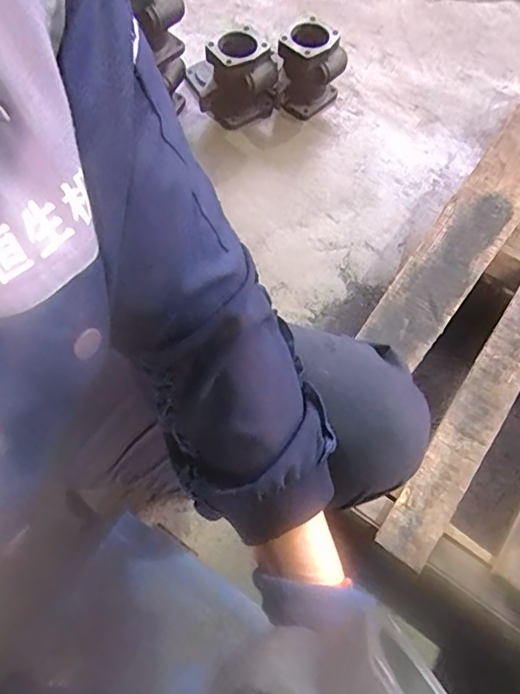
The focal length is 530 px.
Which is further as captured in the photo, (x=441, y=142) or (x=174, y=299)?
(x=441, y=142)

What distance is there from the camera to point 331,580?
31.9 centimetres

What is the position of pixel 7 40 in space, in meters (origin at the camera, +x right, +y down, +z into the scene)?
(-0.076, -0.093, 0.160)

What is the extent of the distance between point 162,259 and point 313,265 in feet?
2.233

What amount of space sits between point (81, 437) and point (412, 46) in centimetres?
112.7

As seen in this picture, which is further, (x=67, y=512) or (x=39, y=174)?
(x=67, y=512)

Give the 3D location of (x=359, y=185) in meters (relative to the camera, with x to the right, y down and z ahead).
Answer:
(0.188, -0.306, 1.002)

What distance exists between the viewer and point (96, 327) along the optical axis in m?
0.245

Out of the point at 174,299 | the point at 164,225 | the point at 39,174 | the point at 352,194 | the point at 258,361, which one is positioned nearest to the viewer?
the point at 39,174

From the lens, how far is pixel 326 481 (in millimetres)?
350

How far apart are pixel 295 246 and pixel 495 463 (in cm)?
48.0

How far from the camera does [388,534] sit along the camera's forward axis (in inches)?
24.52

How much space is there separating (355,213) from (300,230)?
0.107m

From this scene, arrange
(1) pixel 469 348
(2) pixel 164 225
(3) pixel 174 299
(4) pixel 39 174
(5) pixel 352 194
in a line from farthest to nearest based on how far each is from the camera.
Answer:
(5) pixel 352 194 → (1) pixel 469 348 → (3) pixel 174 299 → (2) pixel 164 225 → (4) pixel 39 174

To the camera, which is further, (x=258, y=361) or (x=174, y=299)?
(x=258, y=361)

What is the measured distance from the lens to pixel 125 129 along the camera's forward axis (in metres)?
0.213

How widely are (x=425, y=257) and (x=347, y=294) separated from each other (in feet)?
0.504

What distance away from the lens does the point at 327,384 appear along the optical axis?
0.379 metres

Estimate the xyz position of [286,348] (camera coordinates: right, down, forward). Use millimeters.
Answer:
(18, 1, 366)

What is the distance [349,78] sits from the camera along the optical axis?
44.85 inches

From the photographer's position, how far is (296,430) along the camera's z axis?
0.334m

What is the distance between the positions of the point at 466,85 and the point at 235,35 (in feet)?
1.692

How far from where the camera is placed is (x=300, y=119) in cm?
105.2
